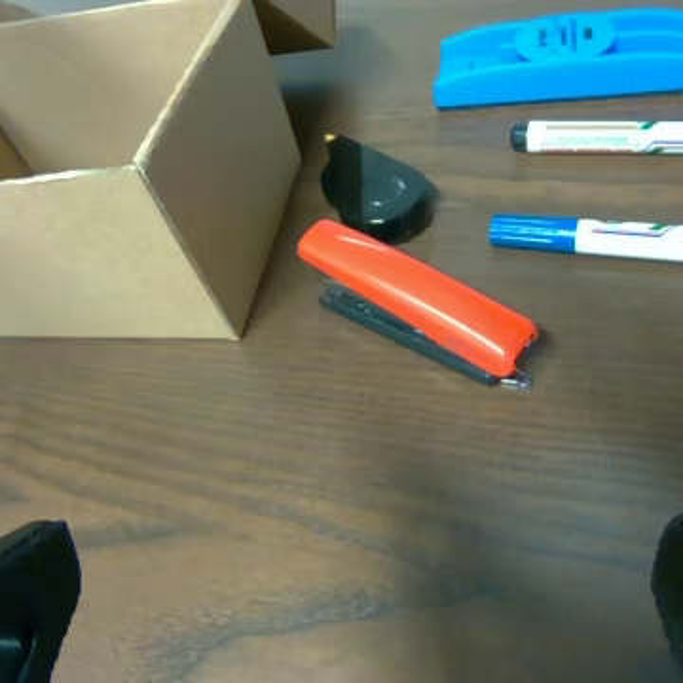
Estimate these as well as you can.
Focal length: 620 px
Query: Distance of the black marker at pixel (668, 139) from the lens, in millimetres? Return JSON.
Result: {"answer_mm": 292}
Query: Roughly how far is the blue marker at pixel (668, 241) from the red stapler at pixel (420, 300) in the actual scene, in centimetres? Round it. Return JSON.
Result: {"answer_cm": 11}
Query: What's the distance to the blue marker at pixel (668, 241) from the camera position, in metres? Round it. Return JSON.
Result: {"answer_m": 0.25}
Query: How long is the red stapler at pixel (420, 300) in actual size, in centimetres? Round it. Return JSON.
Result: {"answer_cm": 10}
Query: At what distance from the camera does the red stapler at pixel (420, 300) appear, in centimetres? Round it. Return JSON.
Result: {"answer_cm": 23}
